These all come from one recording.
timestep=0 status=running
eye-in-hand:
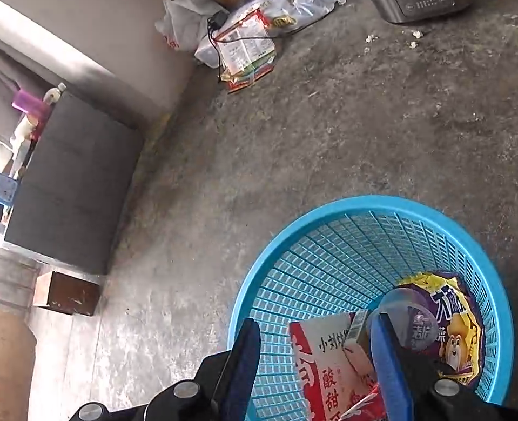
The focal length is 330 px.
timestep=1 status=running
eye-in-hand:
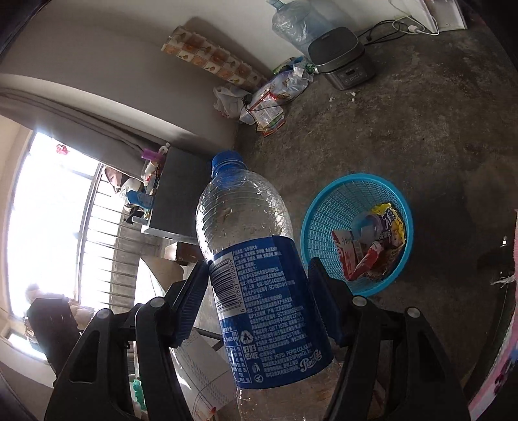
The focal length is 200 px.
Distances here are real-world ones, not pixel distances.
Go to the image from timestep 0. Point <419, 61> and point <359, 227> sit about 46.2 centimetres from each other.
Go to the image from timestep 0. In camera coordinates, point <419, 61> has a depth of 55.2 centimetres.
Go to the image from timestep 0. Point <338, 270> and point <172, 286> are 53.5 centimetres apart.
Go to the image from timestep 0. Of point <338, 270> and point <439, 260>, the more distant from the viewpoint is point <338, 270>.
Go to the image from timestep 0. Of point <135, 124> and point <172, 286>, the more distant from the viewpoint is point <135, 124>.
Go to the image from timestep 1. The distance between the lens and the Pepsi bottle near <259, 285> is 8.7 centimetres.
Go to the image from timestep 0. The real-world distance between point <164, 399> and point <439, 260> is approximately 28.1 centimetres.
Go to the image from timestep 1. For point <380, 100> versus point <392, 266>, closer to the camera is point <392, 266>.
